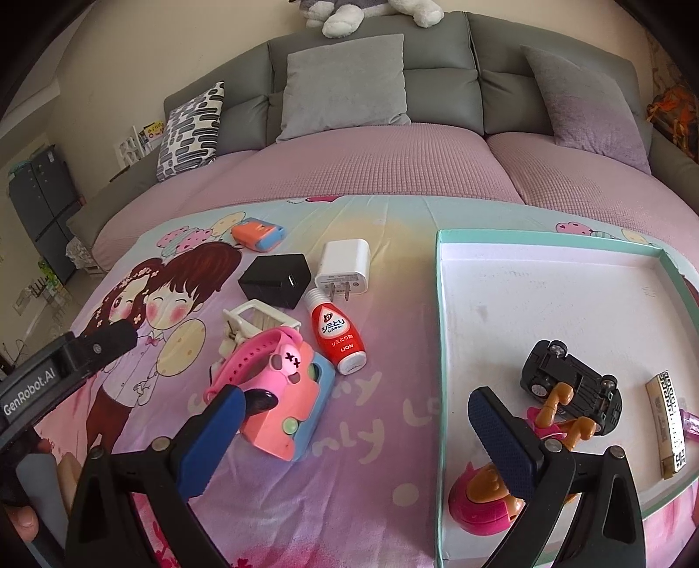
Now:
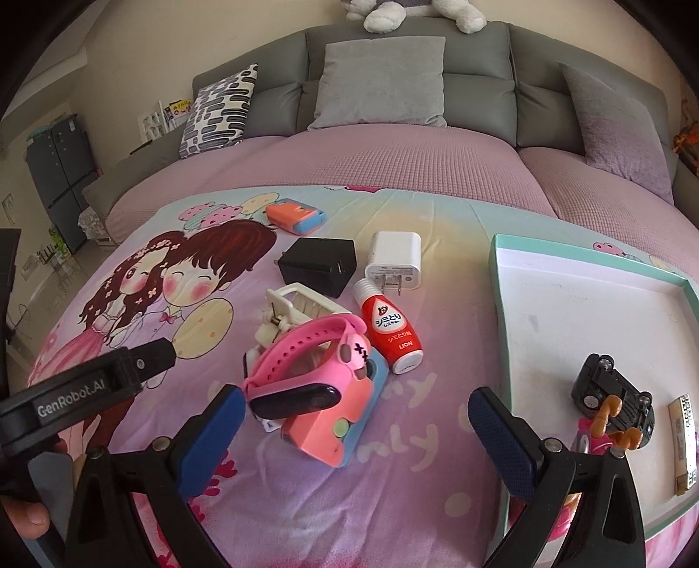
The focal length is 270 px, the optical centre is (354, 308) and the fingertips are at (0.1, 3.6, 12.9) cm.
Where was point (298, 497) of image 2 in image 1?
[263, 489]
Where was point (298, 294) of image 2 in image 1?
[255, 310]
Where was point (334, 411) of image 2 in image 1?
[280, 411]
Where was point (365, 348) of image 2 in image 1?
[297, 356]
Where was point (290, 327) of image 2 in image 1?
[244, 340]
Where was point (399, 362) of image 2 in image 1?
[342, 364]
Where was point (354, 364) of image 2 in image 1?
[286, 370]
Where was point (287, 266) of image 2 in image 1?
[247, 284]
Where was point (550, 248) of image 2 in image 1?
[504, 236]
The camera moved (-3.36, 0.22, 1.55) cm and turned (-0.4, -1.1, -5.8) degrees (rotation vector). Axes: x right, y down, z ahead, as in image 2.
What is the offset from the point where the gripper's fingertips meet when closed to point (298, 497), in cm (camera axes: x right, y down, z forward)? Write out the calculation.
In image 1: (263, 489)
Lens distortion: too large to triangulate
Estimated depth ≈ 11.7 cm
Right of the camera ≈ -3.0 cm
Down from the camera ≈ 10.2 cm
From the fingertips = (right, down, depth) - fingertips = (-3.0, 10.2, 11.7) - (0.1, 3.6, 12.9) = (-3.1, 6.6, -1.2) cm
Is that point where the fingertips would close? no
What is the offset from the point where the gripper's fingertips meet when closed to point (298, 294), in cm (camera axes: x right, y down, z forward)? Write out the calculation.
In image 1: (255, 310)
Lens distortion: too large to triangulate
Estimated depth ≈ 18.4 cm
Right of the camera = (x - centre x) × depth / focal length = (298 - 354) × 18.4 / 270 = -3.8 cm
Down from the camera = (y - centre y) × depth / focal length = (294 - 308) × 18.4 / 270 = -1.0 cm
From the fingertips = (right, down, depth) - fingertips = (-3.8, -1.0, 18.4) - (0.1, 3.6, 12.9) = (-3.9, -4.6, 5.5) cm
Is that point where the fingertips would close? no
